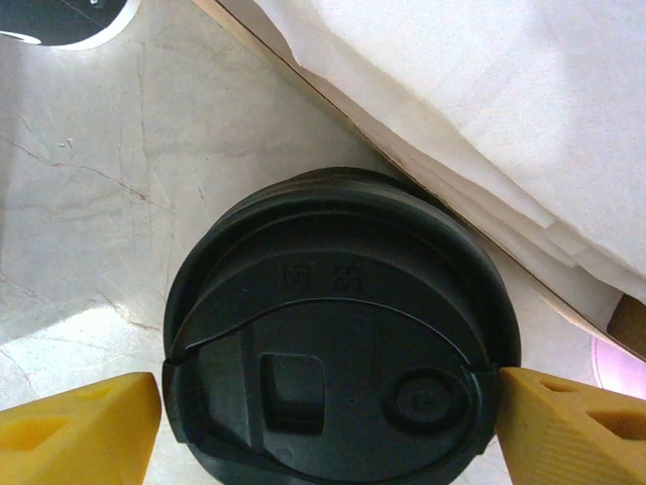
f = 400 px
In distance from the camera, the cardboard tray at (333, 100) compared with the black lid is farther.
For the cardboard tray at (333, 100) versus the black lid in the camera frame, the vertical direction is up.
